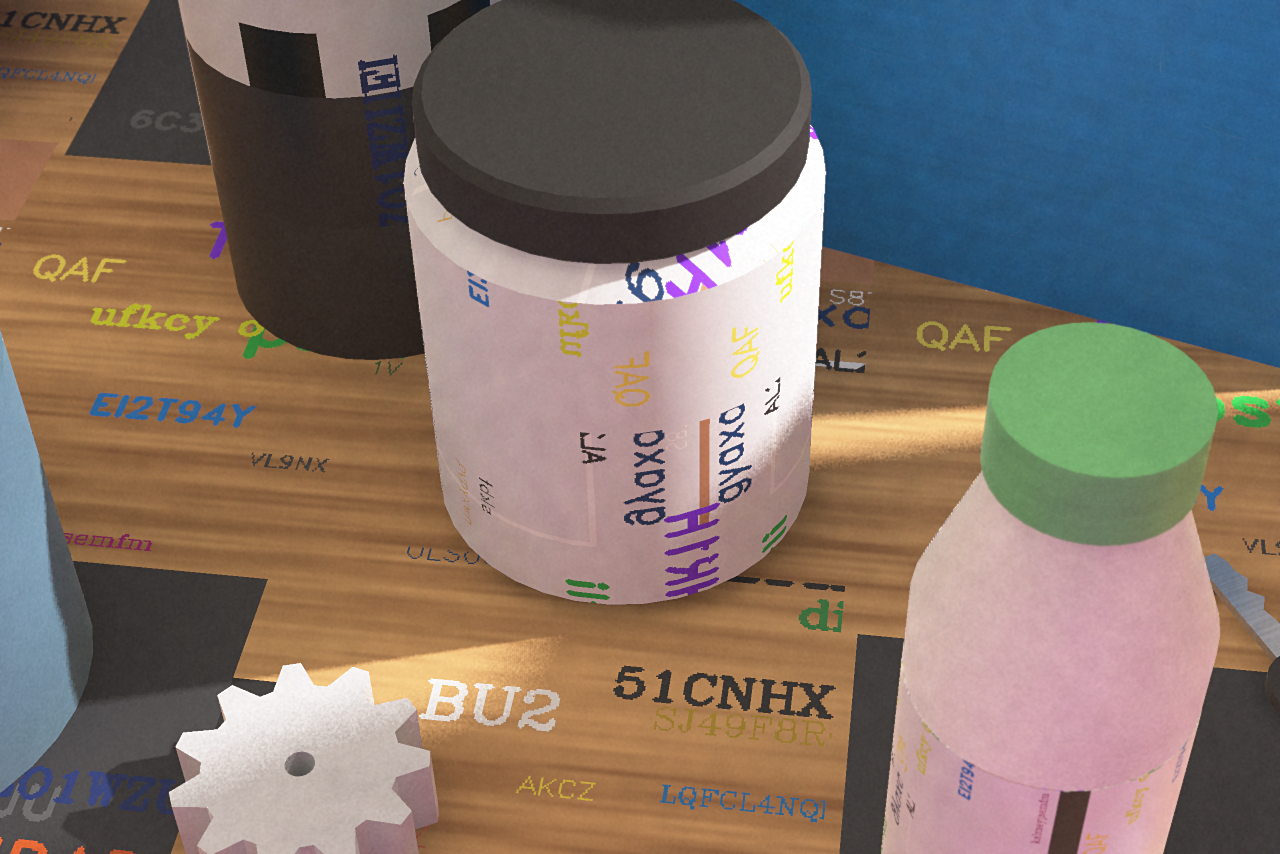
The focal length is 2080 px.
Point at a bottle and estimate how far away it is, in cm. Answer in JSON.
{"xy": [1062, 611], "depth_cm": 28.3}
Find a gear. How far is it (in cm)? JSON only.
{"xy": [306, 772], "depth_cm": 39.5}
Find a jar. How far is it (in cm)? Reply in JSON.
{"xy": [618, 289], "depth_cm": 37.3}
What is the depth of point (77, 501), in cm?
46.3
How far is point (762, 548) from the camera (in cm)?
43.7
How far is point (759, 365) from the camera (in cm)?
39.8
